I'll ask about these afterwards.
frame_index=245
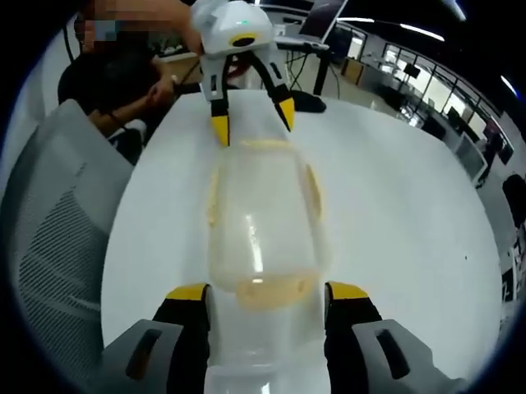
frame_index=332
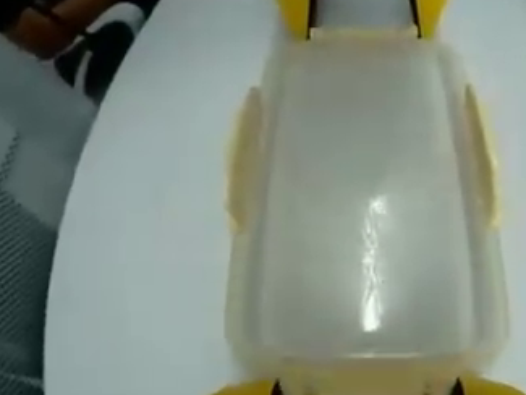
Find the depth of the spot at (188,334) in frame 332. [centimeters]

14.1

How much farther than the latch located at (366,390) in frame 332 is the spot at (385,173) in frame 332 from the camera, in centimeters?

3.5

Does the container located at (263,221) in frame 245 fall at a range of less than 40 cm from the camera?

yep

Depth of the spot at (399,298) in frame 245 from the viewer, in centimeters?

13.0

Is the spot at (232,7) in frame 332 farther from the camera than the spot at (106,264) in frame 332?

yep

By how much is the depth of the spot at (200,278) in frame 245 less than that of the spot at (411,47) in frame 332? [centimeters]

3.7

